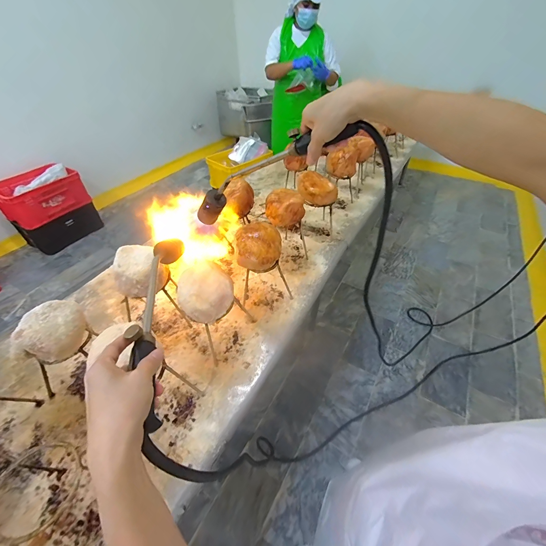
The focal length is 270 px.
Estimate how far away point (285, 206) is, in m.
0.77
